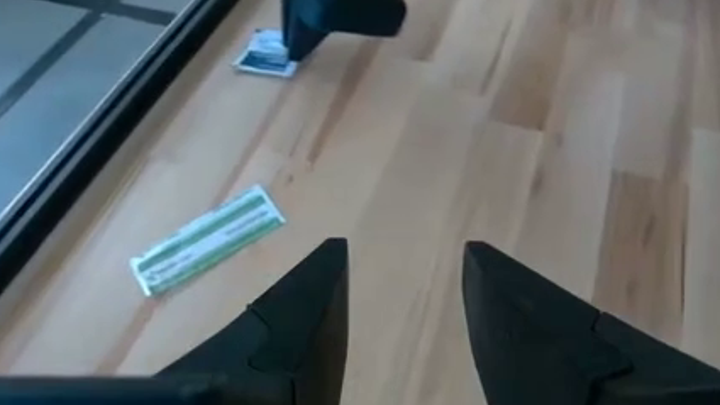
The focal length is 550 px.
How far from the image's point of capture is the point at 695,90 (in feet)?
1.207

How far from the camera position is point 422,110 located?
15.05 inches

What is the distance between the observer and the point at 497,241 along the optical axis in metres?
0.317

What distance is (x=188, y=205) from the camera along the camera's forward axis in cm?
35.5

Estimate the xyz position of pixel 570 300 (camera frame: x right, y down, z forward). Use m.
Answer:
(0.031, 0.014, 0.080)

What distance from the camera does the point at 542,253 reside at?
31.0 cm

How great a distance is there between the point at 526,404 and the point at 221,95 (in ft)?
1.228

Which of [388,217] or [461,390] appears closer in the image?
[461,390]

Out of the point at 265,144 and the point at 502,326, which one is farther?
the point at 265,144

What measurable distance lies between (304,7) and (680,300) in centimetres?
26.4

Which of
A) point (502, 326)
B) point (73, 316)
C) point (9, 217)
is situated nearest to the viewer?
point (502, 326)

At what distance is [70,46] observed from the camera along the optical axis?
2.001 m

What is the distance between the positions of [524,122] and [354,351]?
7.47 inches

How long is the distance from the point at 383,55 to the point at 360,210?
146mm

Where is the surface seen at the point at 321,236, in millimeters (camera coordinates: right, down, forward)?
(-23, 20, 332)

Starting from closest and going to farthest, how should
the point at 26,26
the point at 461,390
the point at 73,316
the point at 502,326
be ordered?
the point at 502,326, the point at 461,390, the point at 73,316, the point at 26,26

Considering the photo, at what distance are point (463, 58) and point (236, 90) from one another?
174mm

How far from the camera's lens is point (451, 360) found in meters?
0.281

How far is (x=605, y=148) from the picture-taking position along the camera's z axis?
34.7 centimetres

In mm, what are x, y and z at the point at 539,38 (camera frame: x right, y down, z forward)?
(138, -127, 415)

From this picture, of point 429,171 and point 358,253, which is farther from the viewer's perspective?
point 429,171

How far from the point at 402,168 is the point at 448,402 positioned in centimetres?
14.7

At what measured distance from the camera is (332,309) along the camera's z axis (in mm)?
78
